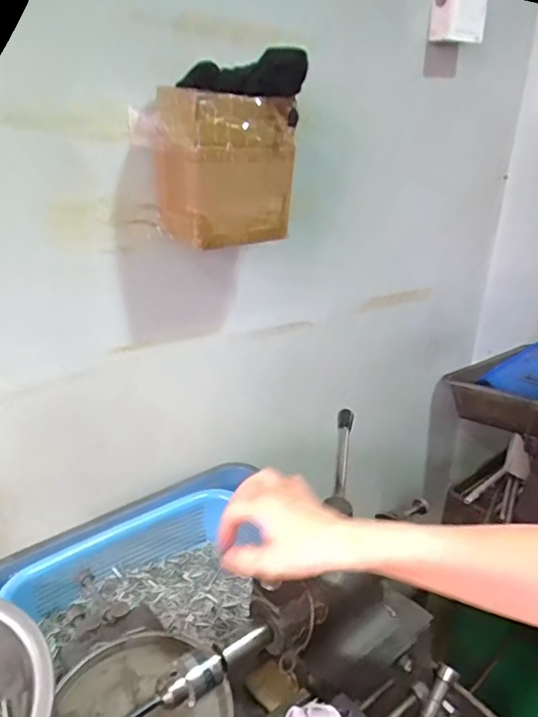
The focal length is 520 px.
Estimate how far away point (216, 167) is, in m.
0.61
